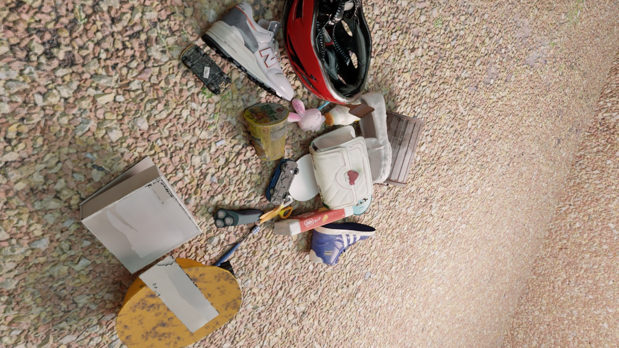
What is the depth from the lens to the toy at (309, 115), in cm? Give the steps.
Opposite edges: (288, 114), (324, 118)
Real size across the line of sight: about 8.9 cm
Size in the image = sqrt((324 - 288)^2 + (118 - 114)^2) = 36 px
Focal length: about 440 px
Distance from the camera = focal length * real size / size in the image = 440 * 8.9 / 36 = 108.8 cm
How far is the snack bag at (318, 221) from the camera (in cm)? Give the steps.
Opposite edges: (274, 232), (352, 207)
Real size across the line of sight: about 22.4 cm
Size in the image = sqrt((352 - 274)^2 + (232 - 207)^2) = 82 px
Distance from the camera = focal length * real size / size in the image = 440 * 22.4 / 82 = 120.2 cm
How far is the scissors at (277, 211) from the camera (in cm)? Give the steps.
Opposite edges: (259, 223), (292, 199)
Real size across the line of sight: about 10.5 cm
Size in the image = sqrt((292 - 259)^2 + (223 - 199)^2) = 41 px
Distance from the camera = focal length * real size / size in the image = 440 * 10.5 / 41 = 112.7 cm
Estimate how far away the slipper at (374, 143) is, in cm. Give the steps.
Opposite edges: (368, 92), (381, 183)
Real size across the line of sight: about 24.8 cm
Size in the image = sqrt((381 - 368)^2 + (183 - 92)^2) = 92 px
Distance from the camera = focal length * real size / size in the image = 440 * 24.8 / 92 = 118.6 cm
